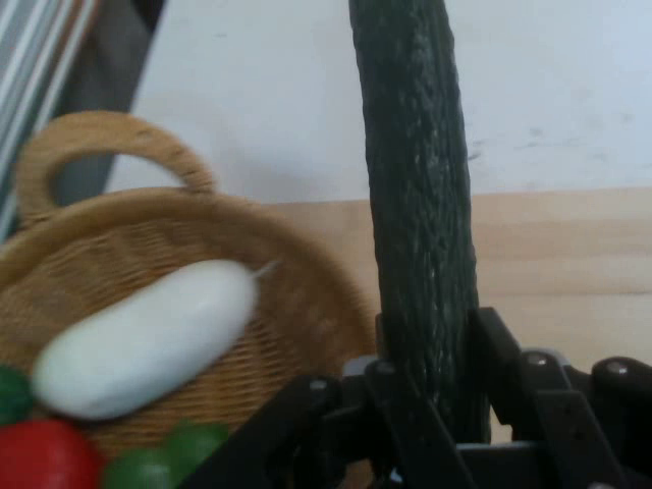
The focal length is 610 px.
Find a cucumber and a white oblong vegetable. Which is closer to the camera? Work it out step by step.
Cucumber: at (419, 203), depth ≈ 16.3 cm
White oblong vegetable: at (142, 342), depth ≈ 31.8 cm
Comparison: 16.3 < 31.8
Closer to the camera: cucumber
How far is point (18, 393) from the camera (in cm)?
33.0
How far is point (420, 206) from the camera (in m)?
0.163
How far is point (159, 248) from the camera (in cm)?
37.3
